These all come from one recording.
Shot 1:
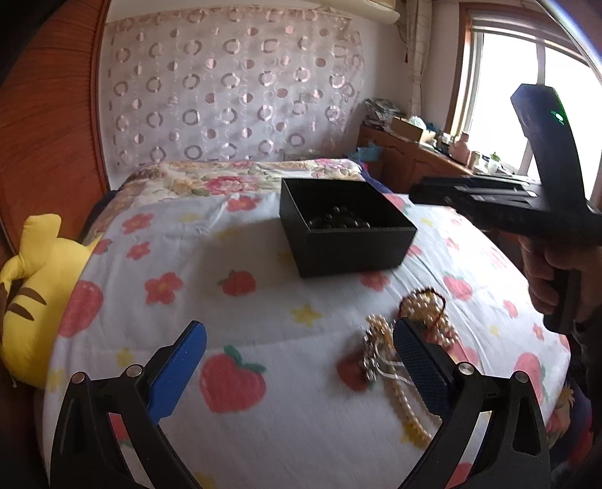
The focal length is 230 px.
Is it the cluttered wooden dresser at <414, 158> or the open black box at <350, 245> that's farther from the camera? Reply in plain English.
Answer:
The cluttered wooden dresser is further.
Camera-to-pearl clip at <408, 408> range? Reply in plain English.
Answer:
13.3 centimetres from the camera.
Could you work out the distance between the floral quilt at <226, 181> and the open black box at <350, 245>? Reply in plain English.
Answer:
Somewhere around 101.4 centimetres.
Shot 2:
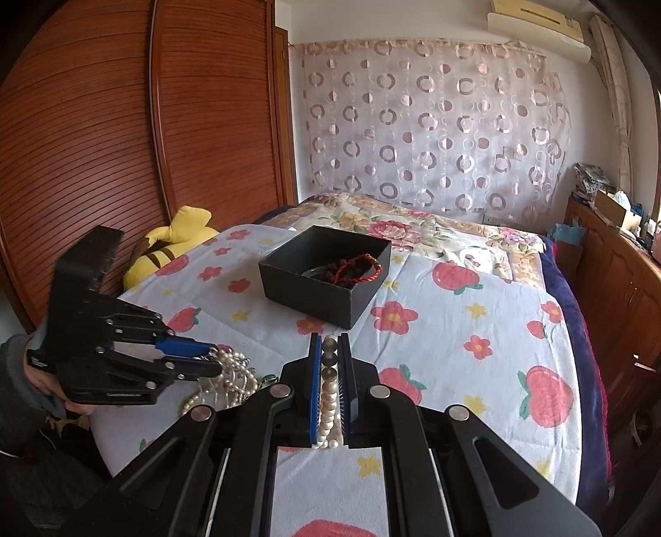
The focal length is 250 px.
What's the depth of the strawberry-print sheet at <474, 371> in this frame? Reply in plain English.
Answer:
21.7 centimetres from the camera.
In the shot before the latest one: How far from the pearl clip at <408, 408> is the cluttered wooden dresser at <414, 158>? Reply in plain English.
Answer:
It comes to 179.8 centimetres.
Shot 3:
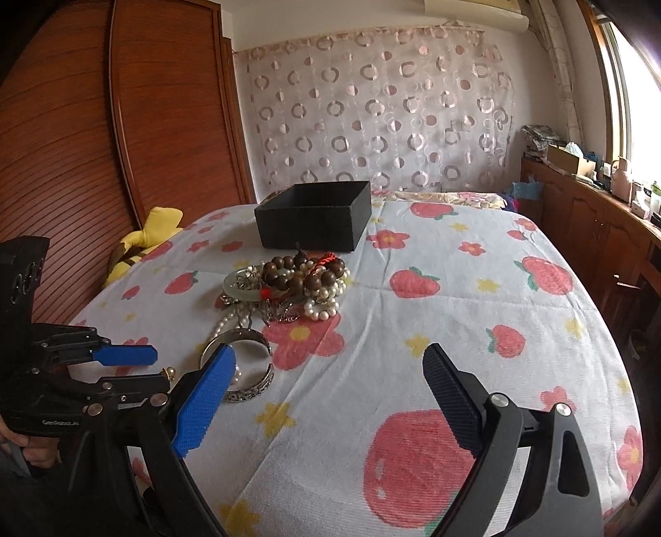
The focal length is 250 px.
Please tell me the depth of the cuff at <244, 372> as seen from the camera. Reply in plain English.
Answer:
The cuff at <244, 372> sits about 17.2 centimetres away.
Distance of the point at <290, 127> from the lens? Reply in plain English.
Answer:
About 195.7 centimetres from the camera.
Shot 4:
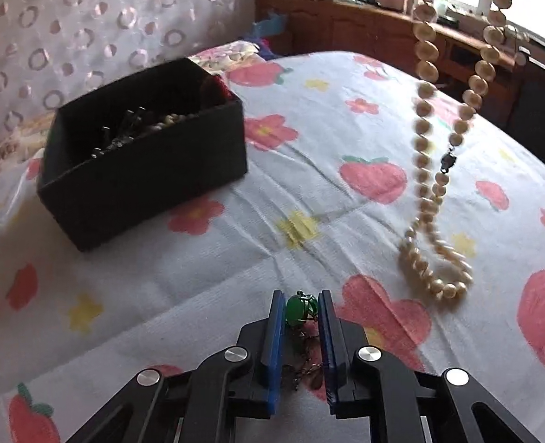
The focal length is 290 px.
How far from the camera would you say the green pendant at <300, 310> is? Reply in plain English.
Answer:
The camera is 12.2 centimetres from the green pendant at <300, 310>.
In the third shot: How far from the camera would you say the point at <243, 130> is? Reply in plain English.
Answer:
Roughly 205.3 centimetres.
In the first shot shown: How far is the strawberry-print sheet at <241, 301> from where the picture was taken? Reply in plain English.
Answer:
20.3 centimetres from the camera.
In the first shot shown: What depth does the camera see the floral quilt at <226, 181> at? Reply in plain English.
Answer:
About 106.8 centimetres.
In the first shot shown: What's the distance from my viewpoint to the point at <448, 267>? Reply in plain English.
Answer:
Roughly 27.7 centimetres from the viewpoint.
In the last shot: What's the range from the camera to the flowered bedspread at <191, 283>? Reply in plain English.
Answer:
Maybe 14.3 centimetres.
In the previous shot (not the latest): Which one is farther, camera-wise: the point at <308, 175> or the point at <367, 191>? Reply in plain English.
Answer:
The point at <308, 175>.
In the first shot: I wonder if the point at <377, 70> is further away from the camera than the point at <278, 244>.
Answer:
Yes.
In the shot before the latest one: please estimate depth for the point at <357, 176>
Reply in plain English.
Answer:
About 208.6 centimetres from the camera.
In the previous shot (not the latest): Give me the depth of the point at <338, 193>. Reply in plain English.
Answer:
Its depth is about 38.1 centimetres.
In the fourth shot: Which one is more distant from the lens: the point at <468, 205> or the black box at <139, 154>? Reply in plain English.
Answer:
The point at <468, 205> is further away.
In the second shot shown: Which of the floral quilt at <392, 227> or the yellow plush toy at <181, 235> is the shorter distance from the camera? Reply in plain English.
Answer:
The yellow plush toy is closest.
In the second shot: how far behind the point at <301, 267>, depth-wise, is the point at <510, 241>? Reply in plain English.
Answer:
About 62.9 centimetres.
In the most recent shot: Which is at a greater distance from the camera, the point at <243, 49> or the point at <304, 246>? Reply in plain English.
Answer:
That's the point at <243, 49>.
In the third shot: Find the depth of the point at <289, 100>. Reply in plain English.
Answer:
Estimated at 181.3 centimetres.
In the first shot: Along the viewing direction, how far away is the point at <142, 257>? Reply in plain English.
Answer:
22.8 centimetres, roughly.
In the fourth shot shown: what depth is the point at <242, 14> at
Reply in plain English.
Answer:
The camera is 171.5 centimetres from the point at <242, 14>.
